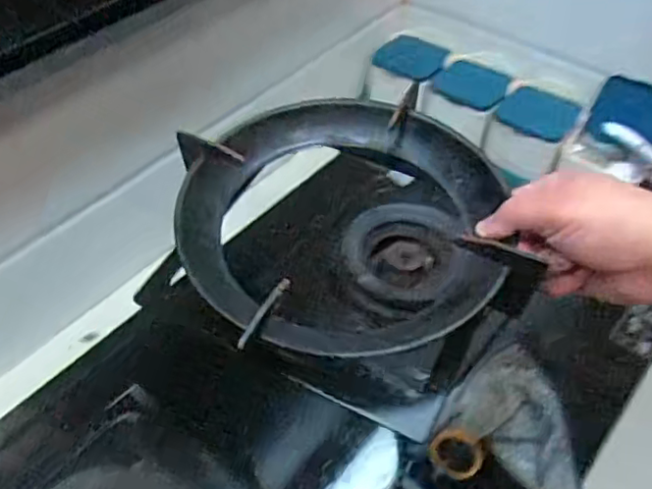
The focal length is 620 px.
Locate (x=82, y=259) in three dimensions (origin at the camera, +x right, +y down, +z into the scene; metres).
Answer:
(-0.322, 0.020, 0.800)

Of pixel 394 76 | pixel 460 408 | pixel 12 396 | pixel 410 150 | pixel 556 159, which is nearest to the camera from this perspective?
pixel 410 150

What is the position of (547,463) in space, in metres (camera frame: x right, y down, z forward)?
(0.197, 0.196, 0.565)

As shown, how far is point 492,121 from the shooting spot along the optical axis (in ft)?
2.62

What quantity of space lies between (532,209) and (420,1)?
0.61 metres

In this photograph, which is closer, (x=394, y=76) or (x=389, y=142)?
(x=389, y=142)

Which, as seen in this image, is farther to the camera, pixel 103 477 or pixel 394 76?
pixel 394 76

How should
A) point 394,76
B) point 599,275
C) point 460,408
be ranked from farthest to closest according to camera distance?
point 394,76, point 460,408, point 599,275

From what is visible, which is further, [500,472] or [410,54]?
[410,54]

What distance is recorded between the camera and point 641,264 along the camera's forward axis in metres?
0.38

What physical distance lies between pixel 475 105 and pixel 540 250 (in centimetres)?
44.5

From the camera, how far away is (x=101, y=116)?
2.568 feet

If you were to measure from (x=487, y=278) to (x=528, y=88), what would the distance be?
1.651 ft

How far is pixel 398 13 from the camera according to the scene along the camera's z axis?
3.013 feet

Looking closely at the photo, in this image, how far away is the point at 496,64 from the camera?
874 millimetres

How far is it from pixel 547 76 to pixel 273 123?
46.8 centimetres

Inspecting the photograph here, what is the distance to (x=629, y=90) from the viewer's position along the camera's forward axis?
75.3 centimetres

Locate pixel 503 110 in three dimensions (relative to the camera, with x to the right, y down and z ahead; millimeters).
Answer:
(225, -171, 803)

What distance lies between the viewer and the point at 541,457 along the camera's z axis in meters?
0.57

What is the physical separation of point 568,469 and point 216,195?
0.40m

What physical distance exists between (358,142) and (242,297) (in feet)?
0.59

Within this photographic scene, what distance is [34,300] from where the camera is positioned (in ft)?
2.59

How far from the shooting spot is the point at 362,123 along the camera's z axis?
1.704 feet
